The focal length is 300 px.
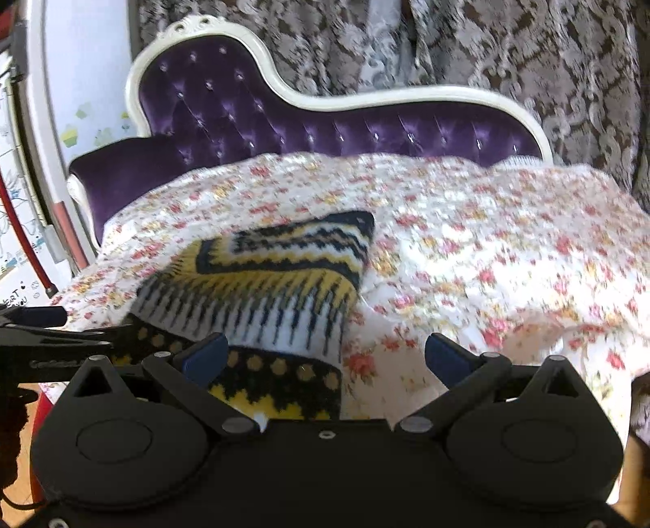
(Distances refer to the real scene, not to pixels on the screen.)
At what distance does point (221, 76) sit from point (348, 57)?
0.381 m

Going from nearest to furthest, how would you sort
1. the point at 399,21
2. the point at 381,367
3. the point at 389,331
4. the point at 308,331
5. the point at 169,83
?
the point at 308,331 → the point at 381,367 → the point at 389,331 → the point at 399,21 → the point at 169,83

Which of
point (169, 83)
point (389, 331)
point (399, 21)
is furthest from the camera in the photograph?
point (169, 83)

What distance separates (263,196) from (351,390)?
43.5 centimetres

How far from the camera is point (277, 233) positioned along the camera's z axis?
1.127 ft

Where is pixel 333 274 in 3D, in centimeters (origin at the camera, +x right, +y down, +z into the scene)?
(0.3, 0.5, 24.2)

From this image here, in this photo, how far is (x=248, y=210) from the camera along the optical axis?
502 millimetres

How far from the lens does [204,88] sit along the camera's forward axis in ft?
2.433

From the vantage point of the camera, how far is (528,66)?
20.01 inches

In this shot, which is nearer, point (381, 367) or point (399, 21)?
point (381, 367)

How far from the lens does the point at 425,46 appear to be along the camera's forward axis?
0.528 meters

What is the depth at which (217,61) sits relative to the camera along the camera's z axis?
718mm

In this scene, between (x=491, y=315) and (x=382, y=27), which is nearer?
(x=491, y=315)

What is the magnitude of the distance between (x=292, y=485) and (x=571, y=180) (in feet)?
2.661

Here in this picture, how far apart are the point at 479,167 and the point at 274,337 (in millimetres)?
649

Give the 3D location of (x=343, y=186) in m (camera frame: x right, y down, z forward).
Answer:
(0.028, -0.154, 0.555)

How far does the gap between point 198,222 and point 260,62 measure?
60.2cm

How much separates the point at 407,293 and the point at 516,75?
2.308 ft

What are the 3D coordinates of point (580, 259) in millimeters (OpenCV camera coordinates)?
(343, -11, 309)

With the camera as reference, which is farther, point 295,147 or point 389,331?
point 295,147

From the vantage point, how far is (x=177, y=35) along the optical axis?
0.664m

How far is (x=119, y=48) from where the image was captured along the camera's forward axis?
2.088 ft

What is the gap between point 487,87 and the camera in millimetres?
608
